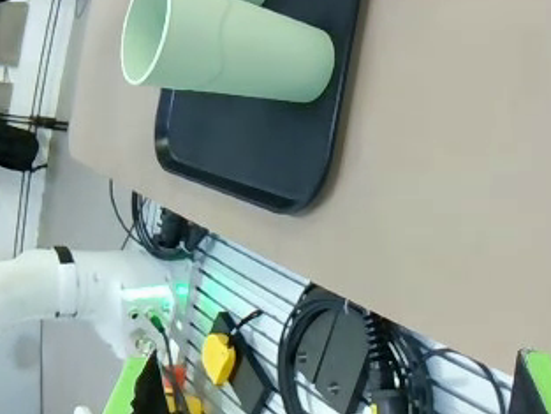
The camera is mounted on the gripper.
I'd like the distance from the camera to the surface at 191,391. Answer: Maybe 97.3 centimeters.
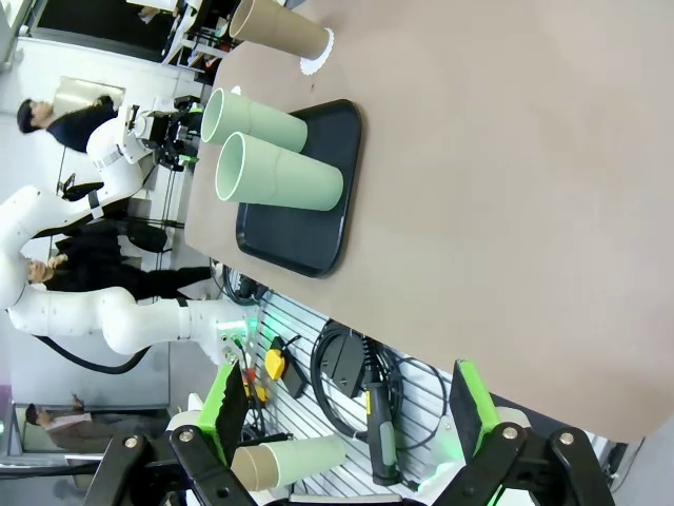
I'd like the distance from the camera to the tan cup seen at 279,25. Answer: Maybe 52.6 centimeters.
